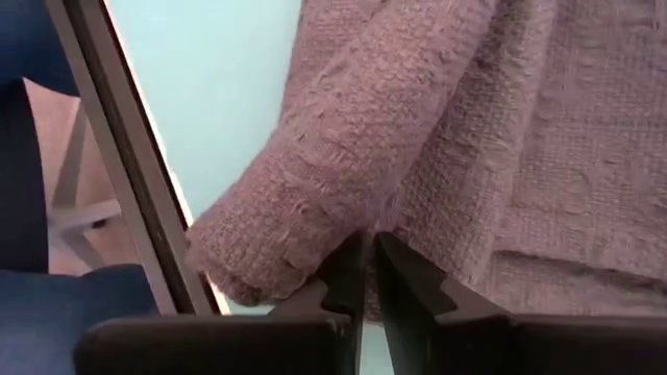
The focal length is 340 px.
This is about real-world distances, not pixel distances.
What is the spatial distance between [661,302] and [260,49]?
15.6 cm

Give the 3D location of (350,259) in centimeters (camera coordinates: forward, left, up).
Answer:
(8.0, -0.3, -1.7)

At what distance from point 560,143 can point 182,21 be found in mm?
143

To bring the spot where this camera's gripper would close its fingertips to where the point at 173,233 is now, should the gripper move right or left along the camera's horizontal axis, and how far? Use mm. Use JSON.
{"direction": "left", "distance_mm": 73}

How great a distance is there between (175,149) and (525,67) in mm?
125

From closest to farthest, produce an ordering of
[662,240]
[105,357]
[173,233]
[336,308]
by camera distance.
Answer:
[105,357] < [336,308] < [662,240] < [173,233]

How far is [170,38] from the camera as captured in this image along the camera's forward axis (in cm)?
12.9

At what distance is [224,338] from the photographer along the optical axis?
3.2cm

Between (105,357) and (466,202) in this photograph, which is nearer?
(105,357)

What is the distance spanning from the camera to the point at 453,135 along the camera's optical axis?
0.343ft

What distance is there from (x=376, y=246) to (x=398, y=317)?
2.2cm

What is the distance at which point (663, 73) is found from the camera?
0.333ft

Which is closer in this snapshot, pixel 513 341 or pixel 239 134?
pixel 513 341

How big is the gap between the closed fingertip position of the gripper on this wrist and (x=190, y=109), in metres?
0.084

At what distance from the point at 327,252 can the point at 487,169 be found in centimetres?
5.6

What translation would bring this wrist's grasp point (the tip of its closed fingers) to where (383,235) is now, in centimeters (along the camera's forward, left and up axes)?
(-1.2, -0.3, 0.5)

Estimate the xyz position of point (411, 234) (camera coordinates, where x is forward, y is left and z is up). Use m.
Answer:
(0.106, -0.024, -0.015)

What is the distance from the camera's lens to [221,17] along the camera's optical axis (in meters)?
0.127

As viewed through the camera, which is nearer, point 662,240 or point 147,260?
point 662,240

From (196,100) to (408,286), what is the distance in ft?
0.344

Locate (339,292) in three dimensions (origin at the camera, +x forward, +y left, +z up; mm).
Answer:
(64, 0, -20)

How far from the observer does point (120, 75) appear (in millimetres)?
131

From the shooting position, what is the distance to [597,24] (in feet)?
0.344

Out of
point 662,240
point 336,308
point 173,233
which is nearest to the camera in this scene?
point 336,308

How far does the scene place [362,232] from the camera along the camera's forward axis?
95 millimetres

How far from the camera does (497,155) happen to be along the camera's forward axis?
102 mm
